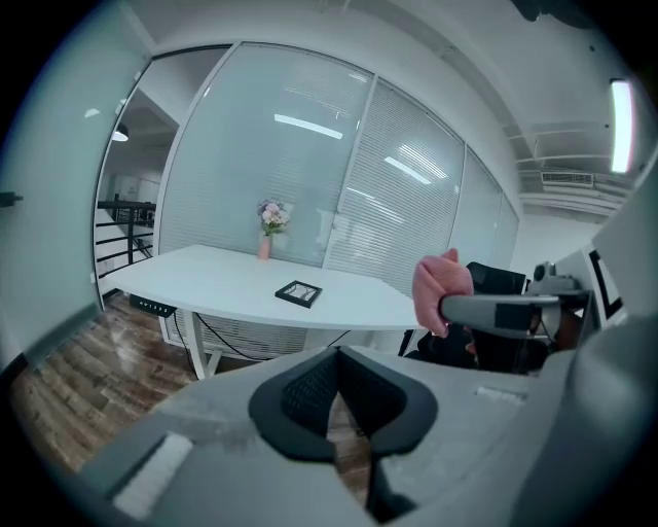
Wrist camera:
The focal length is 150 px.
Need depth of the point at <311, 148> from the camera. 78.4 cm.
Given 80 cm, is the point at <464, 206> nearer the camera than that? No.
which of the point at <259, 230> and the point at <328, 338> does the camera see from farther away The point at <328, 338>.
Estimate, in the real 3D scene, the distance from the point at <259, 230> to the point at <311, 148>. 56.6 cm.
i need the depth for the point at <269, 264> 74.2 cm.
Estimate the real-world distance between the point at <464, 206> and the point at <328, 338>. 169.5 cm.
